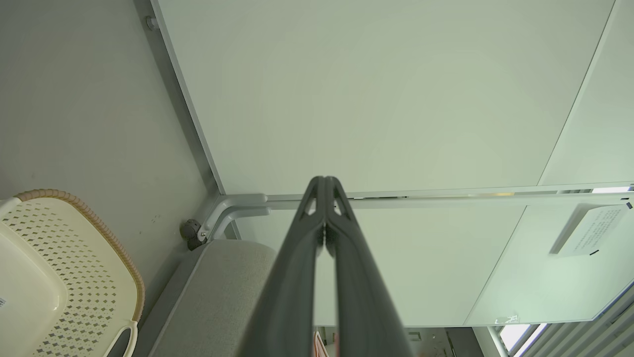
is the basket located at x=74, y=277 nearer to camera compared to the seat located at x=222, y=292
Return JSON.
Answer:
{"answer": true}
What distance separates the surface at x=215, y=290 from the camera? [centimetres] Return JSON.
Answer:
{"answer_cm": 60}
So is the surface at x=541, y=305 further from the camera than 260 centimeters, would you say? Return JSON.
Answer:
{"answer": false}
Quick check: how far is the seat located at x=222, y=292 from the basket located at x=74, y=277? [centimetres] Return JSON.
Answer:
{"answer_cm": 29}
